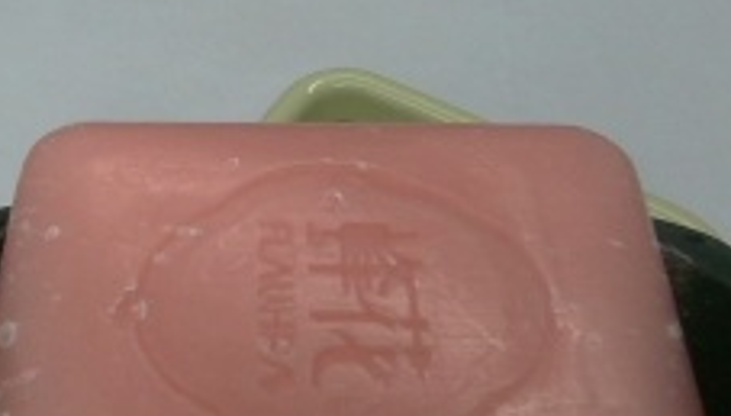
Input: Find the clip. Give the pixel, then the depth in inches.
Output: Clip not visible
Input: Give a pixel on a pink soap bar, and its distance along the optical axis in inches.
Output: [346, 353], 2.8 inches
